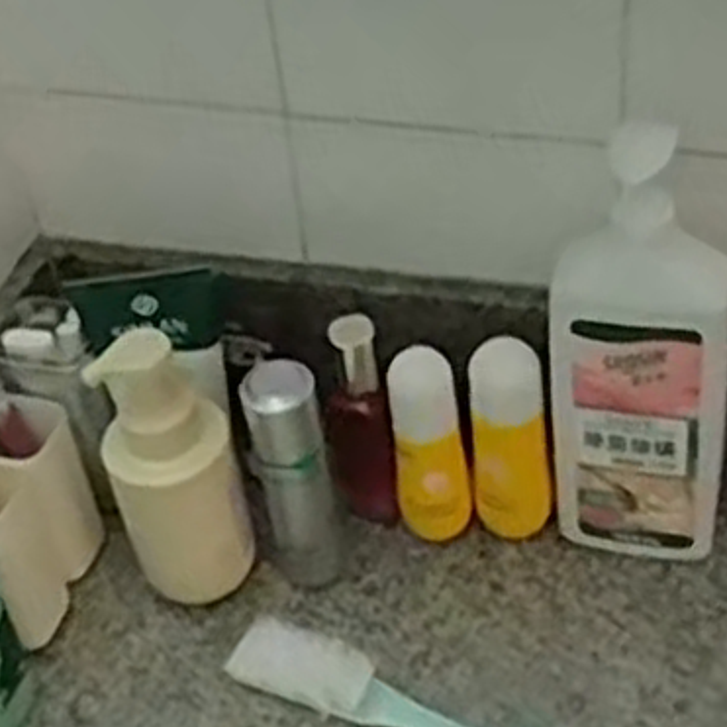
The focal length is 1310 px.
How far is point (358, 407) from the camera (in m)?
0.800
